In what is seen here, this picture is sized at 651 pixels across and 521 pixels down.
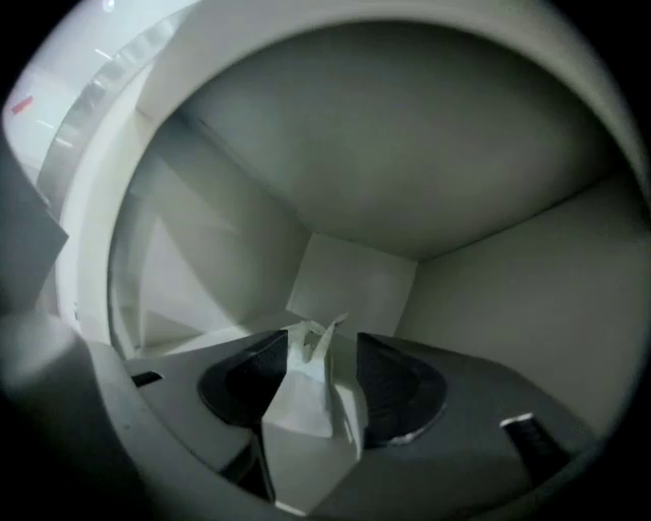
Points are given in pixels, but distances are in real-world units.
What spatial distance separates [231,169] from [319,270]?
0.933ft

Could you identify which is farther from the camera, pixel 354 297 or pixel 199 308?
pixel 354 297

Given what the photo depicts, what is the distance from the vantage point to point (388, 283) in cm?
33.3

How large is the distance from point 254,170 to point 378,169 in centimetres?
14.1

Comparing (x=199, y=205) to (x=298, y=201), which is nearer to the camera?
(x=199, y=205)

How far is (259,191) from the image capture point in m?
0.199

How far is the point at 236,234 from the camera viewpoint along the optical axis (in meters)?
0.189

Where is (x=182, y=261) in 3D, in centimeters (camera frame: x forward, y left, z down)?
(12.9, 15.0, 0.2)

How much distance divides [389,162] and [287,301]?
1.234 feet

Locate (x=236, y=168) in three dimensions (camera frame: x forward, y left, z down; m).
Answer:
(0.151, 0.103, -0.107)

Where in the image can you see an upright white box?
[299, 402]

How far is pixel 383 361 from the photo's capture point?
0.061m

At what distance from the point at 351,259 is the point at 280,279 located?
16.9cm

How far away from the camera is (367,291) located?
0.345 metres

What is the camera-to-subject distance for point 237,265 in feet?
0.683

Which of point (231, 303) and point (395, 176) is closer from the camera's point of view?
point (395, 176)

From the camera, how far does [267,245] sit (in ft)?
0.840

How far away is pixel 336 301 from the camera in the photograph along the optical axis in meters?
0.364
